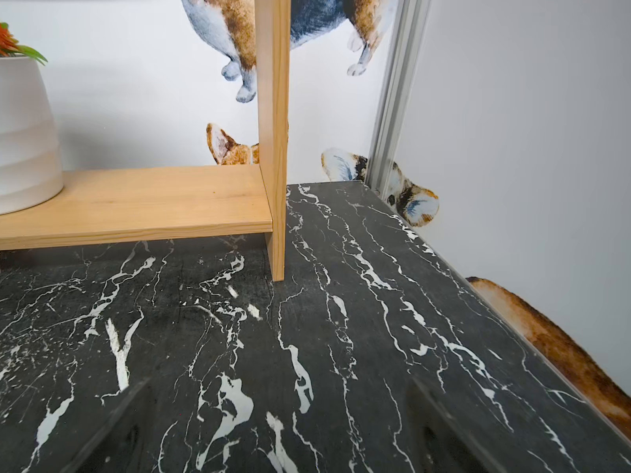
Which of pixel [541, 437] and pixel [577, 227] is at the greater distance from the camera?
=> Pixel [577, 227]
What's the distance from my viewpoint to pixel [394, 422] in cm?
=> Approximately 19.4 centimetres
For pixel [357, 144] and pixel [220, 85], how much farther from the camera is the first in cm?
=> Approximately 12.6 centimetres
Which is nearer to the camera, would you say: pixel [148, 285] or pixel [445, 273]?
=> Pixel [148, 285]
